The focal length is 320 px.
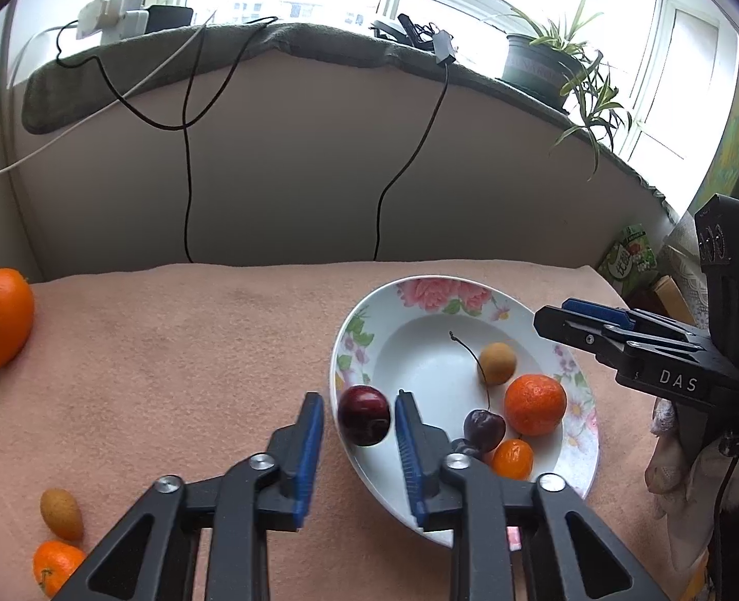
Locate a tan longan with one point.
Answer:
[497, 362]

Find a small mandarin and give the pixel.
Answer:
(55,565)

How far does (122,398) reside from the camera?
130 mm

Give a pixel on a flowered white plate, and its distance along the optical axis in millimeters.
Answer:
(402, 308), 199 millimeters

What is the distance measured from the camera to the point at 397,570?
0.11 m

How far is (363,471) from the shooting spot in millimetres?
113

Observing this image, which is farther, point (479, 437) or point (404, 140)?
point (404, 140)

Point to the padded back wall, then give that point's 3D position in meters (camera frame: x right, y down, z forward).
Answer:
(314, 175), at (-0.060, -0.140, 0.329)

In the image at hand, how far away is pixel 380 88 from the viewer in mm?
283

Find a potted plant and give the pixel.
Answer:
(556, 61)

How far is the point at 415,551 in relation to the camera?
11.5 cm

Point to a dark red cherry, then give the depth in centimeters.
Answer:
(364, 415), 10.8 centimeters

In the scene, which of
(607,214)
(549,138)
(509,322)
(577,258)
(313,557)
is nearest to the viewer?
(313,557)

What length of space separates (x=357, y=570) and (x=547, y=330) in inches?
6.29

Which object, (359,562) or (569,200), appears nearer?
(359,562)

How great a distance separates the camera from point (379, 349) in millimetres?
178

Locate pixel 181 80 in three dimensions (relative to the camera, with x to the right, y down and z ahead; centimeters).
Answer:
(-17.7, -21.7, 20.9)

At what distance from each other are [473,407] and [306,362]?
0.11m

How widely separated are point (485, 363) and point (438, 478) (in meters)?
0.13

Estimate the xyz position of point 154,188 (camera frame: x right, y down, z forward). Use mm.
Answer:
(-231, -126, 271)

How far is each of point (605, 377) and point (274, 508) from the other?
1.005 feet

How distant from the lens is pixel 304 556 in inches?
4.11

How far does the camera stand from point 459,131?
34.2 centimetres
